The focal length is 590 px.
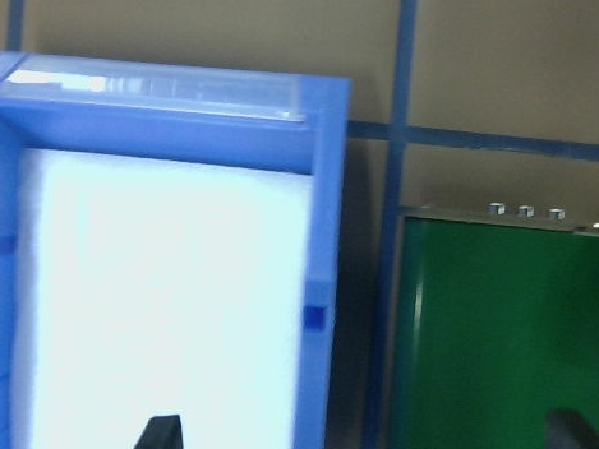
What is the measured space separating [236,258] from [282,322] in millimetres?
45

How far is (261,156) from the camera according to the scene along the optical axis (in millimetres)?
327

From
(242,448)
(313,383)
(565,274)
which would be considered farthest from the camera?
(242,448)

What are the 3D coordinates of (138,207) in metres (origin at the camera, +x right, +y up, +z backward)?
(-0.093, 0.010, -0.343)

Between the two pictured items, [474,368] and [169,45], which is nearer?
[474,368]

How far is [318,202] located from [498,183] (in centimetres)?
14.7

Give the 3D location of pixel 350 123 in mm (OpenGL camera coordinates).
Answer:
(31, 61, -355)

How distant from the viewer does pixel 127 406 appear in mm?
351

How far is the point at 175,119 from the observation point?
0.985 feet

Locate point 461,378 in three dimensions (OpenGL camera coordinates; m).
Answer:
(0.081, -0.077, -0.294)

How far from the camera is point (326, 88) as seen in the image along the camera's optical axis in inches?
11.93

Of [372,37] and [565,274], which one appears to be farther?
[372,37]

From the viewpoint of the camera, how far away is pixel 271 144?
0.31 m

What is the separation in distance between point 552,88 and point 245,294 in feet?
0.71

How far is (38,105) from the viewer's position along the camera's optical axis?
11.97 inches

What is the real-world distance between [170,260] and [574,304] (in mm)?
217

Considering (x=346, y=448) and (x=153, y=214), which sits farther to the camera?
(x=346, y=448)

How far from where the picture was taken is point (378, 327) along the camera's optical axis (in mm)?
360

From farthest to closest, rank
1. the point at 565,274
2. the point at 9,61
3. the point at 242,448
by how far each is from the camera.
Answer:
the point at 242,448, the point at 9,61, the point at 565,274

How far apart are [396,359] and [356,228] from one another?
8.8 cm

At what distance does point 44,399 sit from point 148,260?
10.5 cm

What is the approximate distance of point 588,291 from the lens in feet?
0.94

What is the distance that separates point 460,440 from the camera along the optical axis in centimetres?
29.6
